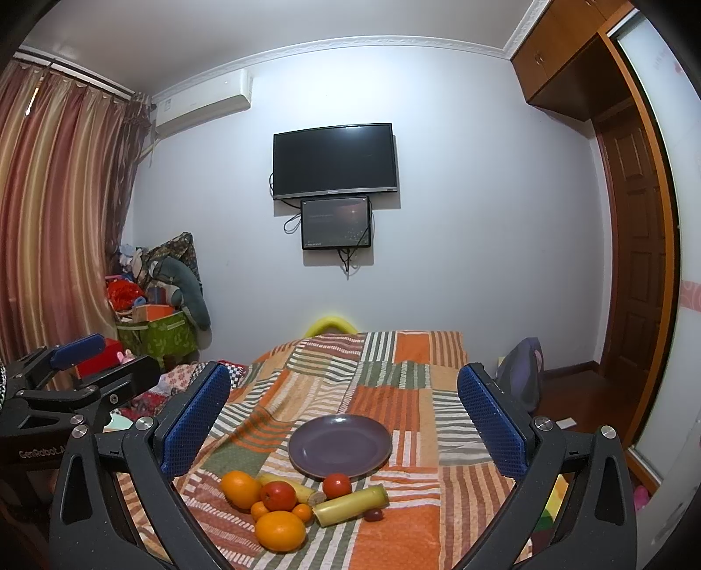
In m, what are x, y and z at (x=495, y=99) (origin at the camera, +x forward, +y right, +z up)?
(1.299, 1.057, 1.324)

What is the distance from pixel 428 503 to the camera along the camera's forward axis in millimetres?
290

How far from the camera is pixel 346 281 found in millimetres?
1600

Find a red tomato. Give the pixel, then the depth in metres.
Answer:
(278, 496), 0.275 metres

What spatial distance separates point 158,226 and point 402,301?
6.130 ft

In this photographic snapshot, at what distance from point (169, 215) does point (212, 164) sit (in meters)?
0.508

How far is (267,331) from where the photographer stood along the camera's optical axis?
1702 mm

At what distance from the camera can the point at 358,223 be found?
1465mm

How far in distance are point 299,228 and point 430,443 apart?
139.6 cm

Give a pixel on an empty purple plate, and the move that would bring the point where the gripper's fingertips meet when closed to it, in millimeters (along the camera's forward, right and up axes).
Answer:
[340, 445], offset (333, -6, -261)

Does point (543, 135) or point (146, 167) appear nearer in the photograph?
point (543, 135)

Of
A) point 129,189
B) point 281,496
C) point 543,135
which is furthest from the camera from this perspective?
point 129,189

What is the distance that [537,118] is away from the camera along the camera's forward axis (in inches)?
50.04

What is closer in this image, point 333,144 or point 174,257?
point 333,144

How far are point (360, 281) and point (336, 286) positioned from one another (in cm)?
14.4

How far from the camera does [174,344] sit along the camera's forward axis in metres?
1.463

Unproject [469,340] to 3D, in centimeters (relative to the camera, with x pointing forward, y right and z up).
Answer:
(156.2, 80.2, -31.6)

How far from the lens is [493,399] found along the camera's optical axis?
8.3 cm

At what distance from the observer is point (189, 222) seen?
65.57 inches

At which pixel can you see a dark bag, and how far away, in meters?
(522, 373), 1.264 meters
